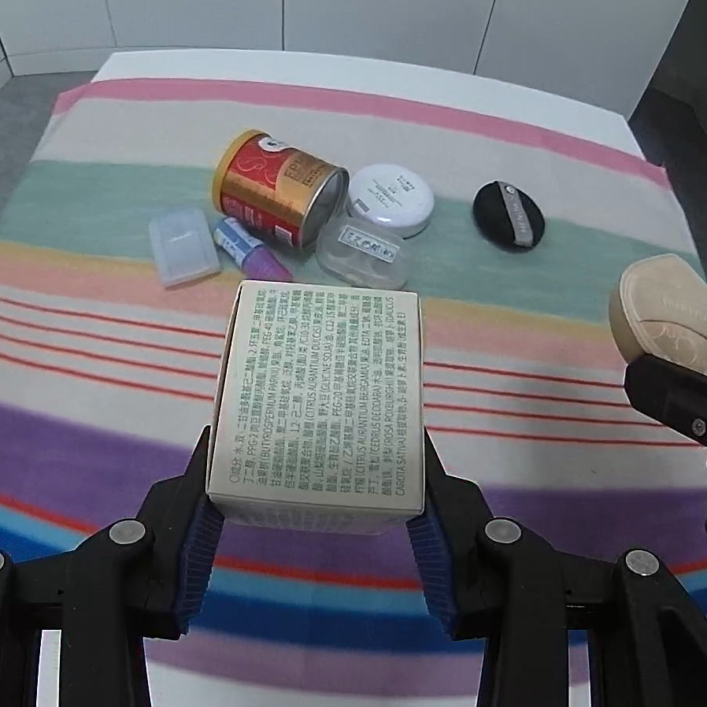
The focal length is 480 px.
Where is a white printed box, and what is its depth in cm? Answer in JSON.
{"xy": [322, 401], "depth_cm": 9.6}
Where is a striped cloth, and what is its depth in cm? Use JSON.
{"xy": [511, 117], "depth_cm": 37.8}
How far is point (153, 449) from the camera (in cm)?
23.0
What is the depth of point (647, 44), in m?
0.781
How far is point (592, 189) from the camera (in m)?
0.340
